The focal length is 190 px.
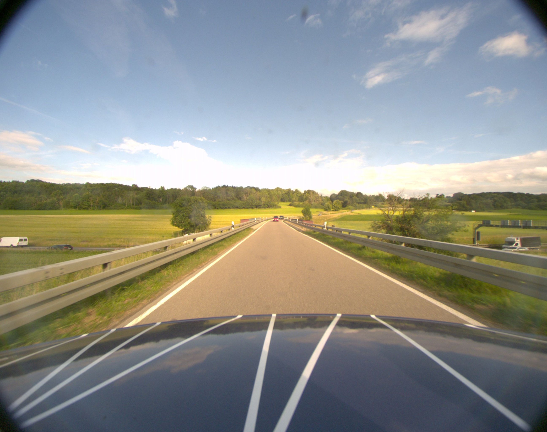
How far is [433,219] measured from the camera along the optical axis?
17125mm

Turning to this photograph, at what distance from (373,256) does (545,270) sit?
35397 millimetres

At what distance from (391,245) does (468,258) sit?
23.3 metres

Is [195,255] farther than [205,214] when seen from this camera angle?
No

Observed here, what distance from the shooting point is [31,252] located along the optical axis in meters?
36.5

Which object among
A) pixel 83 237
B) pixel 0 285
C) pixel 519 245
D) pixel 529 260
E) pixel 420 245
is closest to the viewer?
pixel 420 245

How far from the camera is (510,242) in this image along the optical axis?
46100mm

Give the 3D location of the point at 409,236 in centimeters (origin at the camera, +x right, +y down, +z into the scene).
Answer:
(1335, 183, 1895)

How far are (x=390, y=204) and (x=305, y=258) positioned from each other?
14601 millimetres

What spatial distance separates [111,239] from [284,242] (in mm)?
60713

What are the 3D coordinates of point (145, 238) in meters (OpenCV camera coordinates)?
(-41.04, 6.34, 61.01)

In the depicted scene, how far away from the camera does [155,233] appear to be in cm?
7017

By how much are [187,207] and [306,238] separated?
47.4m

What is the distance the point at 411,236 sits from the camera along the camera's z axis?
18304 millimetres

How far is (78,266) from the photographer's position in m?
27.2

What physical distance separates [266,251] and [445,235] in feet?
54.0

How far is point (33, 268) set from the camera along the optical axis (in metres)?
26.5

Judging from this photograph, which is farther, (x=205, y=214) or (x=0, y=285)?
(x=205, y=214)

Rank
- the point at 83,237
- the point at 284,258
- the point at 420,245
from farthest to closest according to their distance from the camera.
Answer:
the point at 83,237 > the point at 420,245 > the point at 284,258

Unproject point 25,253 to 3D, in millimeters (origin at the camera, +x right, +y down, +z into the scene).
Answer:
(-47209, 6610, 36430)

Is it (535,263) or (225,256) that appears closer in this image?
(225,256)

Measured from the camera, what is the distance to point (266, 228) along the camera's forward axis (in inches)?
1060

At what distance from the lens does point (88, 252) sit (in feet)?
120
